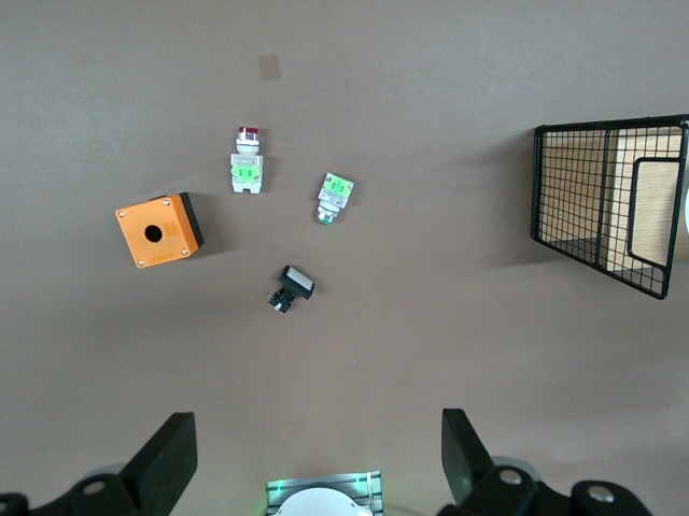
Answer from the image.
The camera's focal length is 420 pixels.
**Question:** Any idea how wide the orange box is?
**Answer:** about 0.088m

